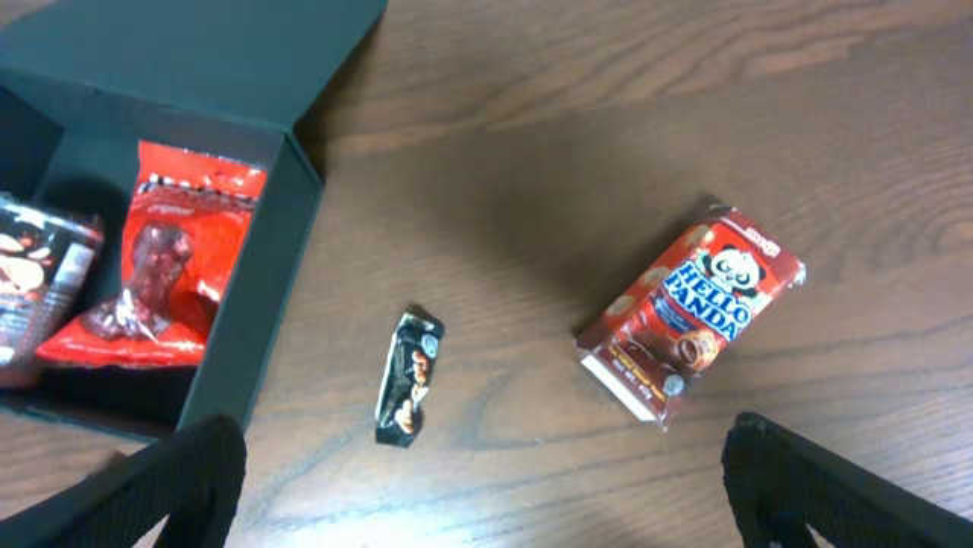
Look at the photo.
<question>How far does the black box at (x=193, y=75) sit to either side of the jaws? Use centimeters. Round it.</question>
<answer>It's 18 cm to the left.</answer>
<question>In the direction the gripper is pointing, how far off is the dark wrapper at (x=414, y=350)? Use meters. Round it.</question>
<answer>About 0.19 m.</answer>
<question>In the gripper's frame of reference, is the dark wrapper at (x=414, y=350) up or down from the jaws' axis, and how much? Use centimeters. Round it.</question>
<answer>Move 11 cm down.</answer>
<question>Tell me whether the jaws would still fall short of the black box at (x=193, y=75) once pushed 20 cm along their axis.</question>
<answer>yes</answer>
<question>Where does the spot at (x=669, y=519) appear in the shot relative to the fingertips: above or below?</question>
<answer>The spot at (x=669, y=519) appears below the fingertips in the shot.</answer>
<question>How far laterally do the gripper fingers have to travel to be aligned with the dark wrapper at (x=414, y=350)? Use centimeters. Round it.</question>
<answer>Just about 4 cm to the left.</answer>
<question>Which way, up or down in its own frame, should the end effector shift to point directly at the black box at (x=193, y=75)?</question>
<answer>Move the gripper up.</answer>
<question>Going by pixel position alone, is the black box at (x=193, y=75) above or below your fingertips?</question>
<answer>In the picture, the black box at (x=193, y=75) is above the fingertips.</answer>
